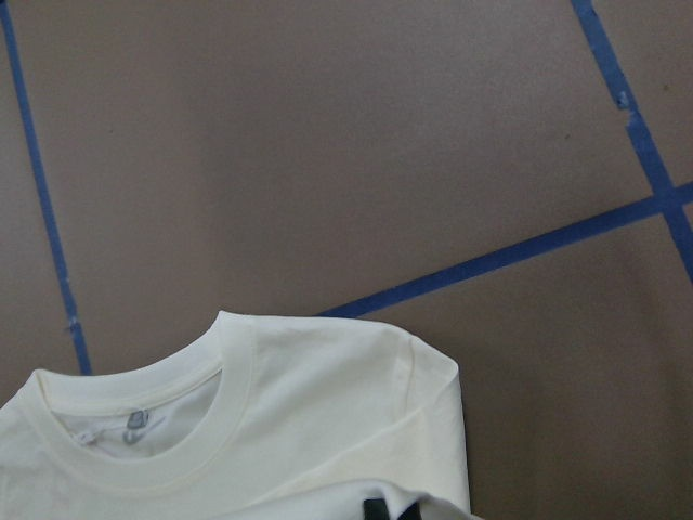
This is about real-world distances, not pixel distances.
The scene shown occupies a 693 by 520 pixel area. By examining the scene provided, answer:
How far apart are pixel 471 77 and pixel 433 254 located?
102mm

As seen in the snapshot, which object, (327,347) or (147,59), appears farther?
(147,59)

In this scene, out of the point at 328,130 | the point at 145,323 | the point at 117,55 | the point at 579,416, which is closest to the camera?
the point at 579,416

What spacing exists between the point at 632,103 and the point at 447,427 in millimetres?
194

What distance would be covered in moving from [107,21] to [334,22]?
0.557 ft

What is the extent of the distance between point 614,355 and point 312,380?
0.16 metres

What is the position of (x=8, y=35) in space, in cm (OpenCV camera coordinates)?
(-25.8, -16.9, 37.7)

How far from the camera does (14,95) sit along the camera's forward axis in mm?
372

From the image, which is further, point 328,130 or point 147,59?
point 147,59

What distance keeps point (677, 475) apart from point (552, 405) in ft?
0.21

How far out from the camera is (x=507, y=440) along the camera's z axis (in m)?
0.26

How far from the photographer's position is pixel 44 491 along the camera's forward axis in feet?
1.09

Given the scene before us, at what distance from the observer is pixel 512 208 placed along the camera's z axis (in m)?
0.27

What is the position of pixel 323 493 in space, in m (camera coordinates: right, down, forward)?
(-0.010, 0.090, 0.192)

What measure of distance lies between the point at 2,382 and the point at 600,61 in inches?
17.09

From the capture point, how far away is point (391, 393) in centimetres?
27.1

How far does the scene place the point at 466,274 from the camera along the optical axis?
0.28 metres

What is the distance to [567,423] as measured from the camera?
10.12 inches

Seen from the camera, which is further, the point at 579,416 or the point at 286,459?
the point at 286,459

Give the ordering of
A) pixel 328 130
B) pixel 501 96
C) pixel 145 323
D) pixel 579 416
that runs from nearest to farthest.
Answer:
pixel 579 416 → pixel 501 96 → pixel 328 130 → pixel 145 323

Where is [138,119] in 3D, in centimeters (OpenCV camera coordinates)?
(-14.3, -9.4, 34.1)

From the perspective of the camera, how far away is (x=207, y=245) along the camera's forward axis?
0.32m

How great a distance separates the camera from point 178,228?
32.7cm
